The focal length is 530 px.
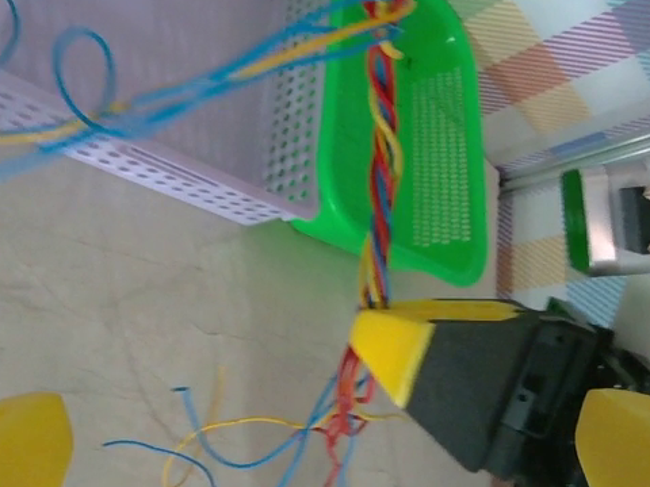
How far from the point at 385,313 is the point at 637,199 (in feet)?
0.323

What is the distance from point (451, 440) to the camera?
197mm

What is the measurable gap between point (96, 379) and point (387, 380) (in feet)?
0.781

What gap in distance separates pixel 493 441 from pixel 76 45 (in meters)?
0.387

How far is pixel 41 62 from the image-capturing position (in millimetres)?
370

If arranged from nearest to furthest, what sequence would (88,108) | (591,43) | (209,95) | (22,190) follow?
(22,190) → (88,108) → (209,95) → (591,43)

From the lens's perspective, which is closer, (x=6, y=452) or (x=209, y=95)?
(x=6, y=452)

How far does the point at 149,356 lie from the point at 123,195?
122 millimetres

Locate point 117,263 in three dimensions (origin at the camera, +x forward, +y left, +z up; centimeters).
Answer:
(38.6, 15.1, -1.4)

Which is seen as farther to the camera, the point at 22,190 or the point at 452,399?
the point at 22,190

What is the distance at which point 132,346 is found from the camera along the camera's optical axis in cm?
38.2

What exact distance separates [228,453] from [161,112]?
27.6 centimetres

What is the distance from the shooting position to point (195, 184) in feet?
1.294

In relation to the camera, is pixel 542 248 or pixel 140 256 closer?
pixel 140 256

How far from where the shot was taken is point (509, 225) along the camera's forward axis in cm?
94.4

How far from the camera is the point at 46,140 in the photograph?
347mm

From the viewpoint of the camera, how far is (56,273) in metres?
0.353

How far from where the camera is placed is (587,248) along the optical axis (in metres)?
0.191

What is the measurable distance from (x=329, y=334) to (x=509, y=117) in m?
0.512

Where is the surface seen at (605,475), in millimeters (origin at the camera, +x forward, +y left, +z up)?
(88, -46, -38)

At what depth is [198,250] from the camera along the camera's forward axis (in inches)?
17.27

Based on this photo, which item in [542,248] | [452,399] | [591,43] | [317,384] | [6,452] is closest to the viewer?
[6,452]

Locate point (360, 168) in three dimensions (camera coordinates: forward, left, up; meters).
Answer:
(0.616, -0.042, 0.087)
